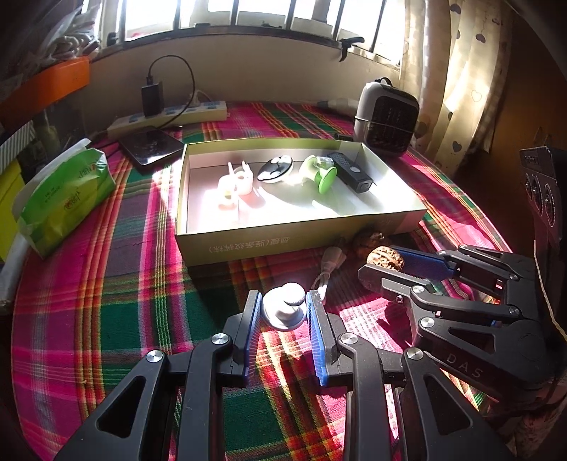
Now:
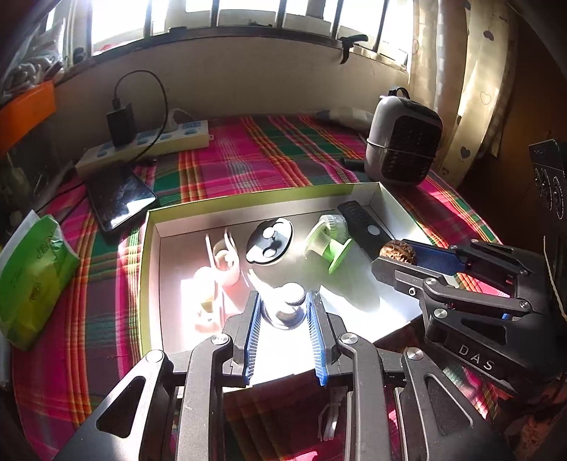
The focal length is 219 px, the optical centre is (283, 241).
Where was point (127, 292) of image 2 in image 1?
[159, 200]
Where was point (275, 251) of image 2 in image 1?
[279, 171]
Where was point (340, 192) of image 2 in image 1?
[330, 146]
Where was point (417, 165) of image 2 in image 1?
[398, 138]
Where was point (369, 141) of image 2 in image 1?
[356, 117]
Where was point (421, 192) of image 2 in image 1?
[403, 163]
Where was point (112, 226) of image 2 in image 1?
[148, 162]
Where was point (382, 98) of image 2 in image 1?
[367, 84]
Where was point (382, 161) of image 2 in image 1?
[366, 132]
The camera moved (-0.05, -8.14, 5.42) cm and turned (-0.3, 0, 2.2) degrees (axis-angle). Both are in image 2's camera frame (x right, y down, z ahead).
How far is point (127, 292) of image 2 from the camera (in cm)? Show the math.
In image 1: (159, 200)
Lens distortion: too large to triangulate
Estimated depth ~ 14.7 cm
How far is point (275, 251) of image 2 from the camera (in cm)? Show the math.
In image 1: (279, 171)
Lens distortion: small
Corrected for the turn = (279, 171) rotated by (0.3, 0, -2.2) degrees = (276, 170)
Disparity in y = 170 - 251 = -81 px
Pixels from centre = 170 - 241 = -71 px
Depth = (focal length * move down - pixels from centre * move ahead) / disparity = (219 * (-8.14) - (-71) * 5.42) / (-81) = (-1782.66 - (-384.82)) / (-81) = -1397.84 / (-81) = 17.3 cm
